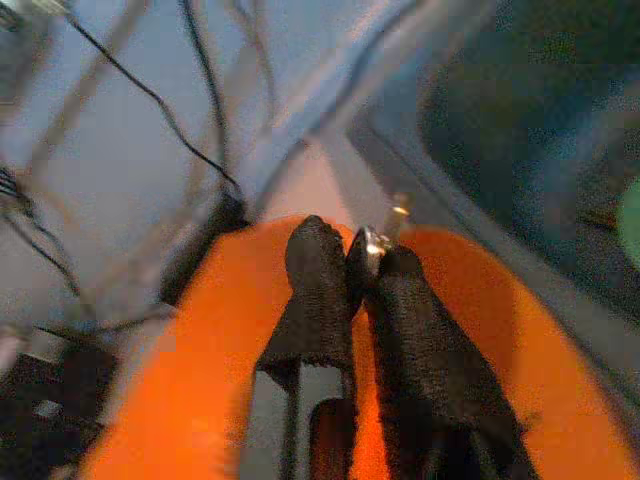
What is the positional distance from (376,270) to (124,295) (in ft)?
1.66

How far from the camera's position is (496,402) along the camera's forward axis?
59 millimetres

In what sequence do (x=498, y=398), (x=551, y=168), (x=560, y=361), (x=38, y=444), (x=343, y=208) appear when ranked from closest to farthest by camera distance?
(x=498, y=398) → (x=560, y=361) → (x=343, y=208) → (x=551, y=168) → (x=38, y=444)

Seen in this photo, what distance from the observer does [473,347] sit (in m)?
0.07

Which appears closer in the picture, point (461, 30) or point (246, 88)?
point (461, 30)

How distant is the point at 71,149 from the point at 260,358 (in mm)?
431

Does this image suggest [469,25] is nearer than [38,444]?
Yes

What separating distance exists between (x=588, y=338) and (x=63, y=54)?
0.44m

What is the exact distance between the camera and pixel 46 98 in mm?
369

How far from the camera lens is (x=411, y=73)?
352mm

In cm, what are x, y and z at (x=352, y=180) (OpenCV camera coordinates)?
(2.4, -5.2, 33.1)

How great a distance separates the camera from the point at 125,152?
412 millimetres

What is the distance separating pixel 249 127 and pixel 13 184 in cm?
22.6

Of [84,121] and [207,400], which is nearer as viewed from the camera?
[207,400]

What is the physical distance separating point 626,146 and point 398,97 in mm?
207

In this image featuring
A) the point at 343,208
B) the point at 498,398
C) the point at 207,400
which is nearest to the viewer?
the point at 498,398

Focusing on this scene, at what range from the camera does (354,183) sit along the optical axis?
0.33m

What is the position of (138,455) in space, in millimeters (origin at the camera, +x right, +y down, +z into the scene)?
(-105, 120, 226)

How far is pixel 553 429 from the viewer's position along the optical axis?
117 millimetres

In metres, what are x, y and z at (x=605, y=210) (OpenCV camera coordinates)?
(0.235, -0.029, 0.331)

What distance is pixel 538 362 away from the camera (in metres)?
0.13

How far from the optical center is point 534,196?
0.36 metres

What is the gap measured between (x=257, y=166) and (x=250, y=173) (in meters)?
0.01
